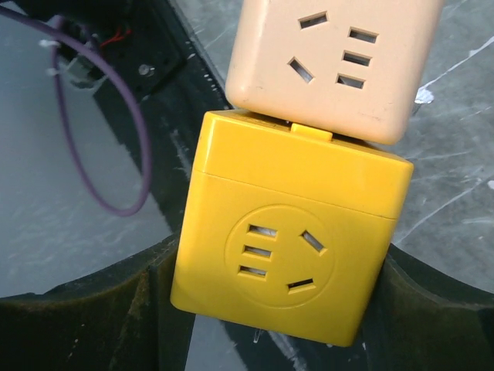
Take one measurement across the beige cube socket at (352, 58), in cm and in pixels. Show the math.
Real span ~ 5.3 cm
Endpoints: (237, 33), (421, 74)
Span in pixels = sqrt((421 - 237)**2 + (74 - 33)**2) = 189 px
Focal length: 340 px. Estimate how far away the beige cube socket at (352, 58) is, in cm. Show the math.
Distance from the camera = focal length * real span / span in pixels = 340 * 5.3 / 189 = 9.5 cm
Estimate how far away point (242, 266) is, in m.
0.097
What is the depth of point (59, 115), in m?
0.378
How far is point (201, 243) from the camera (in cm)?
9.4
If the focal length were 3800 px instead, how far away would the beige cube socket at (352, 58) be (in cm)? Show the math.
Distance from the camera = focal length * real span / span in pixels = 3800 * 5.3 / 189 = 106.6 cm
